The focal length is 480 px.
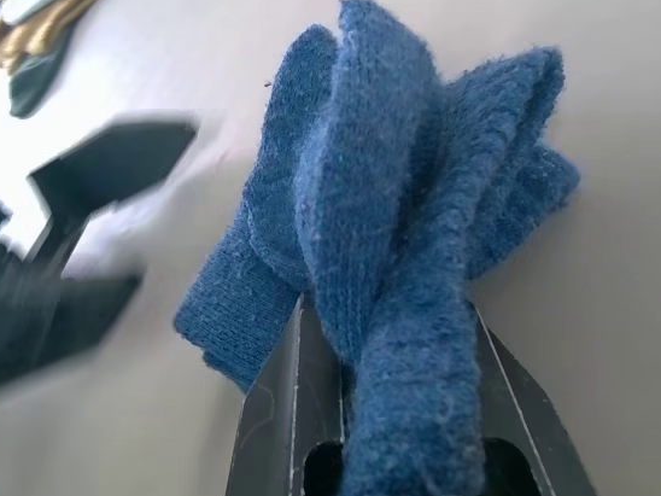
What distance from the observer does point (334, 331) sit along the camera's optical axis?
6.6cm

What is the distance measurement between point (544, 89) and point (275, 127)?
0.06 m

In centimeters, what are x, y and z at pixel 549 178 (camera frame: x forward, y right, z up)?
(8.9, 4.1, 1.3)

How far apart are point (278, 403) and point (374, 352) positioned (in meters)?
0.01

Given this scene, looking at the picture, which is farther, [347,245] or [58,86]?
[58,86]

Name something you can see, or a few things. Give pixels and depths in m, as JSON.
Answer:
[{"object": "bunched blue sock", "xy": [391, 232], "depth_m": 0.067}]

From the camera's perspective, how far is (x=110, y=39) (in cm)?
32.7

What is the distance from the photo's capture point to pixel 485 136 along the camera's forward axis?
71 mm

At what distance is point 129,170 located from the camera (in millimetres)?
187

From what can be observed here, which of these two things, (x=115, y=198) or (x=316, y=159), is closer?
(x=316, y=159)

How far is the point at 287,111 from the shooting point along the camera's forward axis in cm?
10.8

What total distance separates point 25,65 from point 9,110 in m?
0.05

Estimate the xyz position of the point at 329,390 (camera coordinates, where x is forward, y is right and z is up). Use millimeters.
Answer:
(63, 0, -19)

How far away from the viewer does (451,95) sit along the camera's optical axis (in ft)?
0.27

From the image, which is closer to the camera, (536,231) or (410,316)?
(410,316)

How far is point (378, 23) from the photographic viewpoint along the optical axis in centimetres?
7.0

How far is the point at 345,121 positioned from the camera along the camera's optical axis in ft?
0.21
